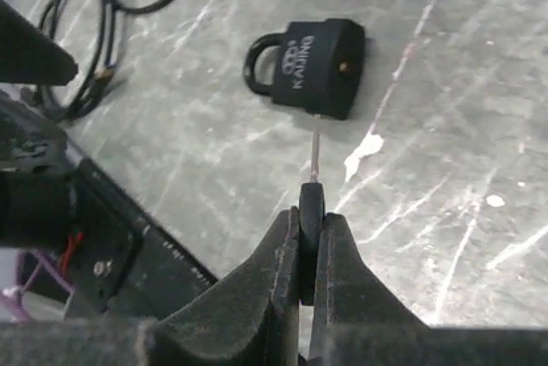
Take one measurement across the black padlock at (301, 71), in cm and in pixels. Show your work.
Physical span ≈ 5.0 cm
Opposite edges: (293, 106), (314, 22)
Span in the image = √((314 - 293)² + (106 - 22)²) = 87 px
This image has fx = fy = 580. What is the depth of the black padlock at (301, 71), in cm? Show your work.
Depth = focal length · physical span / span in the image = 580 · 5.0 / 87 = 33.3 cm
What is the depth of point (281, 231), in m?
0.125
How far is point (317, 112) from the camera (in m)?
0.328
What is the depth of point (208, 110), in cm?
41.5
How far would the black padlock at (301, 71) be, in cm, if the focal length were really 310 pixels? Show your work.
Depth = focal length · physical span / span in the image = 310 · 5.0 / 87 = 17.8 cm
